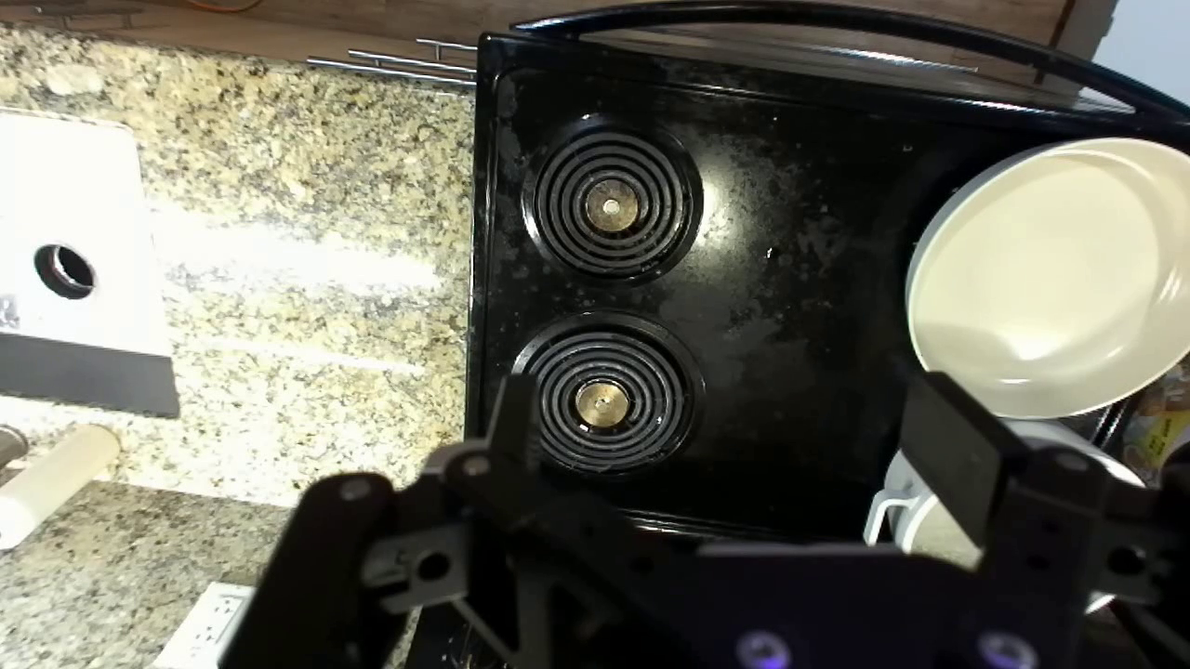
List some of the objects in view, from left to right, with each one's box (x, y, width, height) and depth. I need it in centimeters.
white paper towel roll: [0, 425, 120, 125], 83.1 cm
white power outlet: [152, 583, 103, 86], 77.1 cm
black electric stove: [467, 35, 716, 505], 74.4 cm
white pot: [864, 420, 280, 192], 71.9 cm
cream frying pan: [906, 138, 284, 280], 71.7 cm

